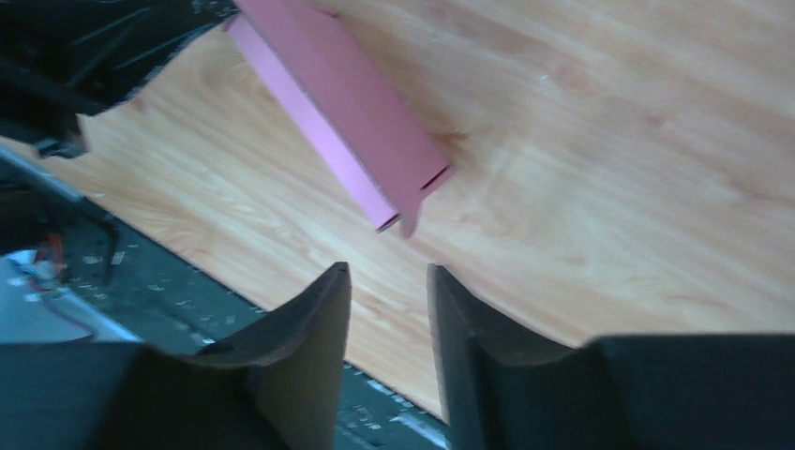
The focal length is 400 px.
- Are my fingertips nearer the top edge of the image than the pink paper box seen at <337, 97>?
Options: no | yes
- no
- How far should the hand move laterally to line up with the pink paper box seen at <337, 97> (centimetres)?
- 2.0 centimetres to the left.
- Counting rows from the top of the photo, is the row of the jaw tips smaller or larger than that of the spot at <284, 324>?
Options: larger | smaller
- smaller
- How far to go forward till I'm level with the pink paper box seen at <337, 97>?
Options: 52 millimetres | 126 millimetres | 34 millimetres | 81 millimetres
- 81 millimetres
